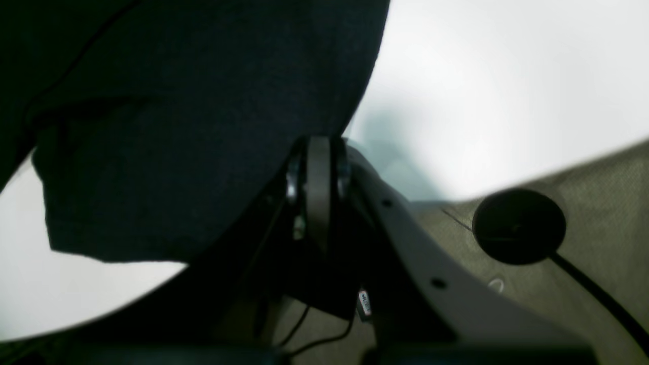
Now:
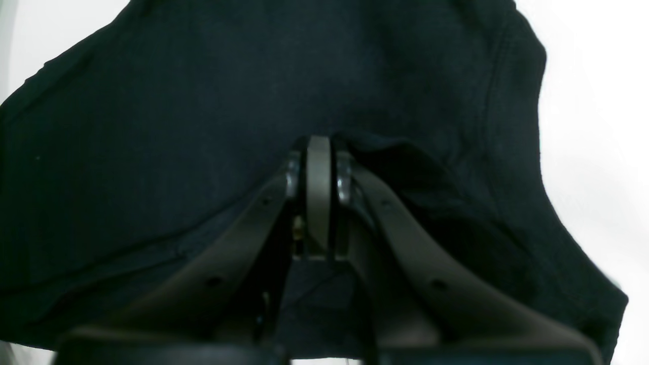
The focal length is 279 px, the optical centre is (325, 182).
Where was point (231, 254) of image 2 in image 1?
on the gripper
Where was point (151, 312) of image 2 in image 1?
on the gripper
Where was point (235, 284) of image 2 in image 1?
on the gripper
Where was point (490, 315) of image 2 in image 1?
on the gripper
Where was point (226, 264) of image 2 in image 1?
on the gripper
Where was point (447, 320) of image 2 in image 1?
on the gripper
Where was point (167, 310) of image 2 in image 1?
on the gripper
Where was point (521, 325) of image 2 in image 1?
on the gripper
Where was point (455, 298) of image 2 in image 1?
on the gripper
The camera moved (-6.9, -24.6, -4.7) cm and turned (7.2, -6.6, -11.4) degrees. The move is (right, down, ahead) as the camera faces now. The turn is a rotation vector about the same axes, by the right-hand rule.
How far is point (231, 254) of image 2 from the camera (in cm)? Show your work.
In image 1: it moves with the camera, so can't triangulate
Depth by eye ≈ 6.6 cm
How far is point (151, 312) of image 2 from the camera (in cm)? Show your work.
In image 1: it moves with the camera, so can't triangulate
Depth by eye ≈ 5.0 cm
